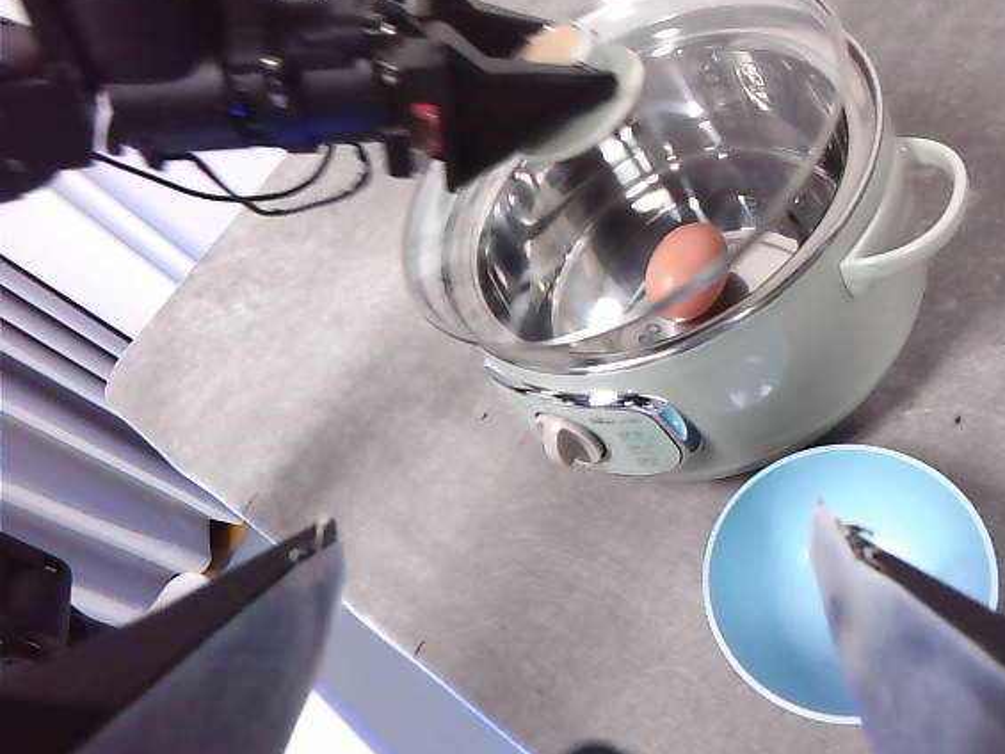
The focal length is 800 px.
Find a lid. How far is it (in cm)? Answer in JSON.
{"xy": [523, 262], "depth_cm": 45.8}
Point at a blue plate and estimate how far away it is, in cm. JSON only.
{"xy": [760, 591], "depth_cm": 37.6}
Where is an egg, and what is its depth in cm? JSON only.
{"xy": [694, 246], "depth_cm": 42.1}
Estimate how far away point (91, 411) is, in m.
1.45
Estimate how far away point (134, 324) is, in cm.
144.2
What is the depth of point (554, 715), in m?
0.42
